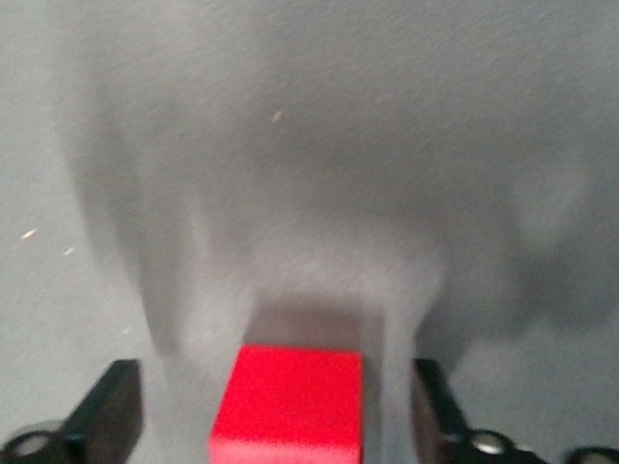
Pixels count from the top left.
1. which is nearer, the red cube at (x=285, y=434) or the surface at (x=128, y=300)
The red cube at (x=285, y=434).
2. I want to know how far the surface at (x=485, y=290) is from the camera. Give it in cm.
15 centimeters.
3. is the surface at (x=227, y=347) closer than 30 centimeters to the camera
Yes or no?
Yes.
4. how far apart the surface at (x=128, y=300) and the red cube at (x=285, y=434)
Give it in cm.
6 centimeters.
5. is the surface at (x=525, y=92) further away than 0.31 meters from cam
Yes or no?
No.
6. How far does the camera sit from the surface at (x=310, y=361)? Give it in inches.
6 inches.
